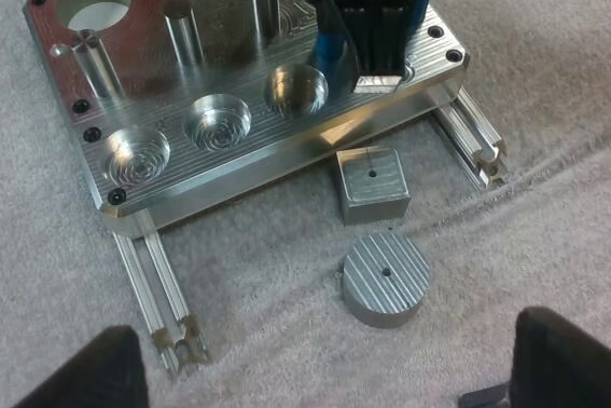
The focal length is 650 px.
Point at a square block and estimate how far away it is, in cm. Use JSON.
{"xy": [373, 187], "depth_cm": 40.3}
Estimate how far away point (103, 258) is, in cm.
41.2
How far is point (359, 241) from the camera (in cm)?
38.5
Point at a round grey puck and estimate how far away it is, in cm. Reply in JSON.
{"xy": [385, 268], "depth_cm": 37.8}
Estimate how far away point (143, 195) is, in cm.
37.0
